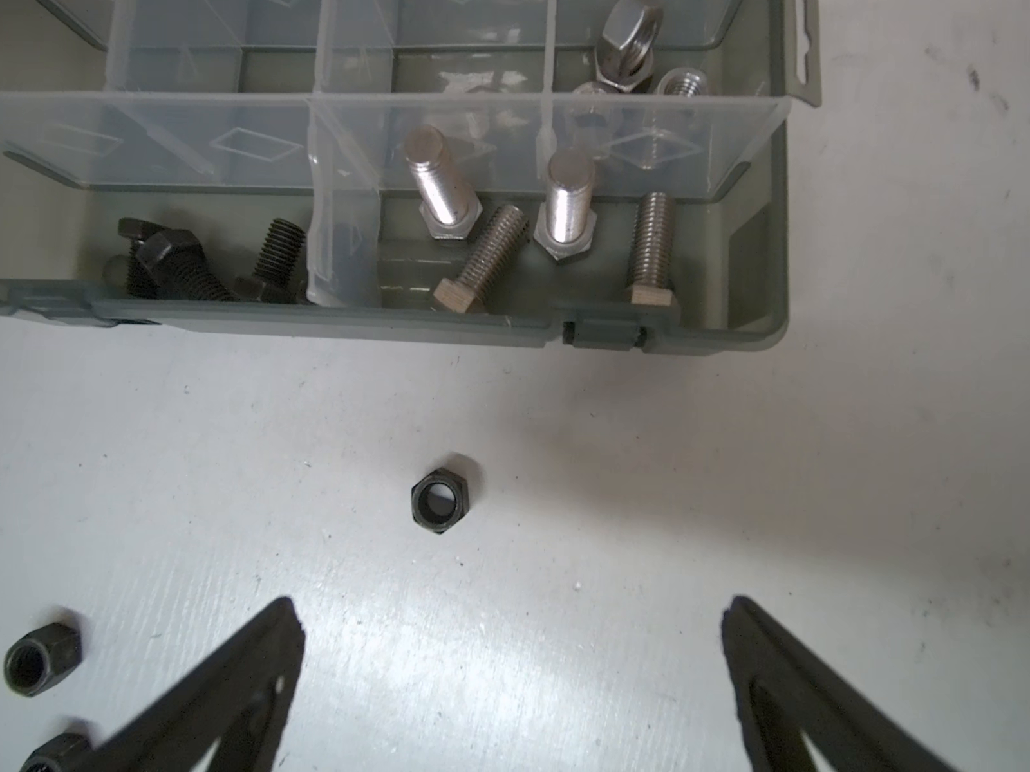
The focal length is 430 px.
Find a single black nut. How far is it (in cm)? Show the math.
Location: (445, 498)
Endpoints: (415, 522), (464, 479)
Span in the image = sqrt((464 - 415)^2 + (522 - 479)^2) = 65 px
True span: about 2.4 cm
Depth = focal length * true span / span in the image = 430 * 2.4 / 65 = 15.9 cm
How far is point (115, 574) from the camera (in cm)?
18.2
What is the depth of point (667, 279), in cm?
17.1
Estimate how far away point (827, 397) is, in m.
0.173
